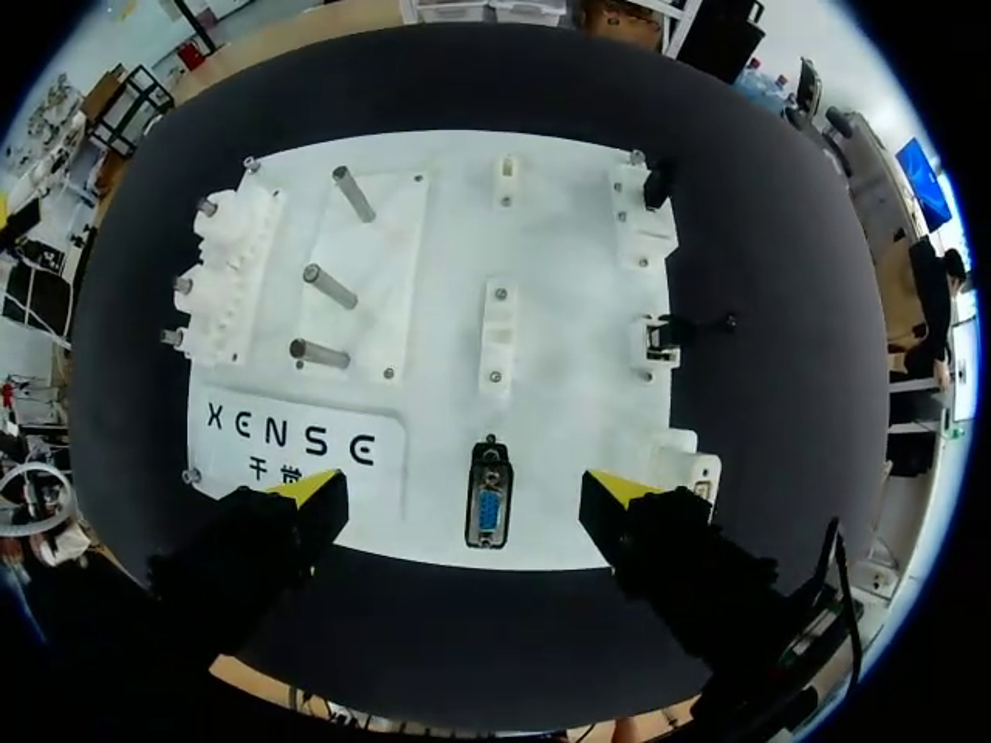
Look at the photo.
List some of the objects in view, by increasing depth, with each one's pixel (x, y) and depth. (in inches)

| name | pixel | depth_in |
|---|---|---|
| metal peg | [304, 350] | 4.4 |
| metal peg | [313, 274] | 4.5 |
| metal peg | [346, 183] | 4.9 |
| white plastic block | [648, 364] | 5.6 |
| white plastic block | [646, 237] | 5.6 |
| white plastic block | [222, 299] | 5.7 |
| white plastic block | [499, 330] | 6.1 |
| white plastic block | [507, 171] | 6.3 |
| white plastic board | [531, 214] | 6.5 |

